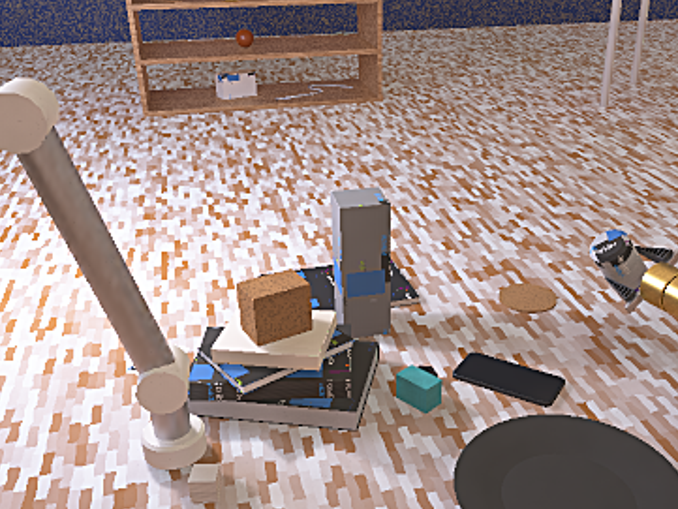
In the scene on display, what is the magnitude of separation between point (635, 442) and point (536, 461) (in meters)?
0.125

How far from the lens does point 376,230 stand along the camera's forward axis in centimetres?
110.0

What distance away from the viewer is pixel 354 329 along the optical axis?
116.4cm

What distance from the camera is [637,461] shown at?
34.14 inches

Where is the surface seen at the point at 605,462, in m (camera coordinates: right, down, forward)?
(0.321, 0.251, 0.879)

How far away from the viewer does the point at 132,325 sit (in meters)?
0.840

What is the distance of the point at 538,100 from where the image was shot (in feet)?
8.195

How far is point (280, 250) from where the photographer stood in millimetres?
1474

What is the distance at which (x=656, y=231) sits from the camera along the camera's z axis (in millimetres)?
1504

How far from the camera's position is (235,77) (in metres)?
2.500

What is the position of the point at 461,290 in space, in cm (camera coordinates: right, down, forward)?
(21.3, 6.2, 130.3)

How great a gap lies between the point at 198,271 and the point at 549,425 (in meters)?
0.728

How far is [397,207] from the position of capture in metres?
1.662

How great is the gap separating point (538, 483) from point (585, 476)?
5.9cm

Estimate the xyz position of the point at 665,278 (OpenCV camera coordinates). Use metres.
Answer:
(0.449, 0.033, 1.008)
